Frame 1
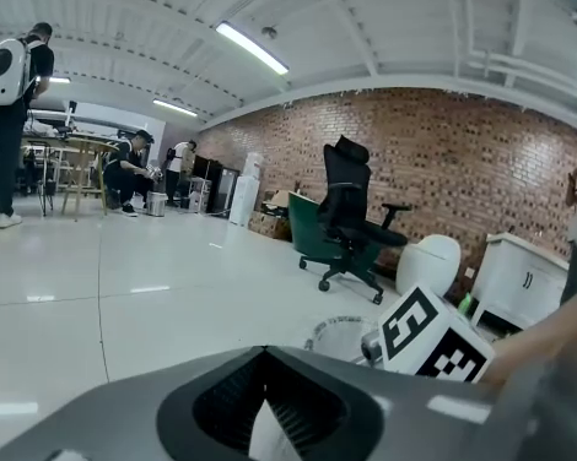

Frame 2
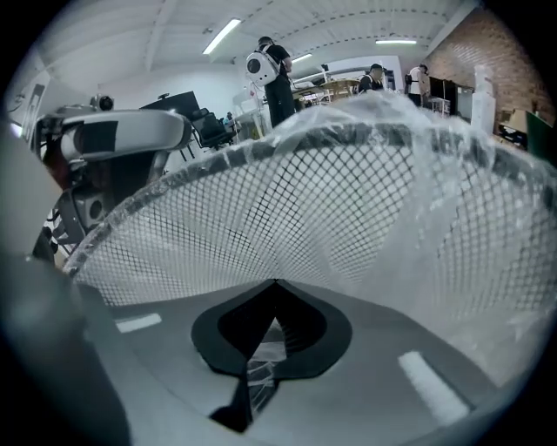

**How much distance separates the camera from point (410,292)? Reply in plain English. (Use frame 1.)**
It's roughly 0.15 m from the lens.

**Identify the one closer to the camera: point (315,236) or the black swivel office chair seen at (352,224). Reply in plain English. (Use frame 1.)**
That's the black swivel office chair seen at (352,224).

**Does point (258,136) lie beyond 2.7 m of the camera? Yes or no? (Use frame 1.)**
yes

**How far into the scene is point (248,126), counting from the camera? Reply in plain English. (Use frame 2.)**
Estimated at 3.28 m.

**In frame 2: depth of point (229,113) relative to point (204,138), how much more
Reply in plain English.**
Around 0.45 m, I think.

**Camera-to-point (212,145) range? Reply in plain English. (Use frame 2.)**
Depth: 2.21 m.

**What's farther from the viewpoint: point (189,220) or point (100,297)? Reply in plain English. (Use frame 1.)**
That's point (189,220).

